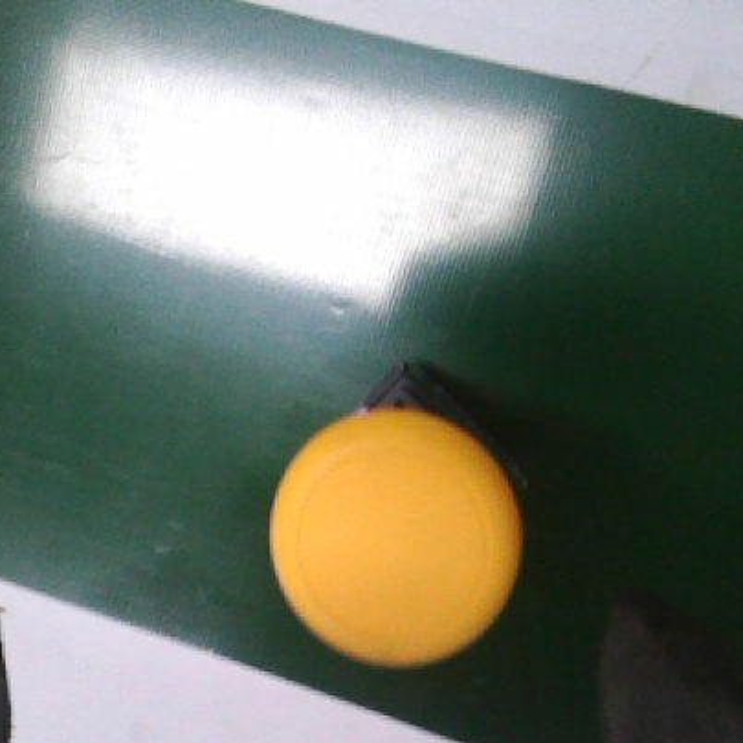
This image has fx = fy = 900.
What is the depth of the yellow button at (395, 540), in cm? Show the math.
Actual span ≈ 3.9 cm
Edge pixels: (395, 410), (395, 665)
Span in pixels = 665 - 410 = 255 px
Distance from the camera = focal length * actual span / span in pixels = 900 * 3.9 / 255 = 13.8 cm
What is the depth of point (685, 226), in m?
0.192
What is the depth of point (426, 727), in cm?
21.5
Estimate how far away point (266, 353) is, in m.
0.212
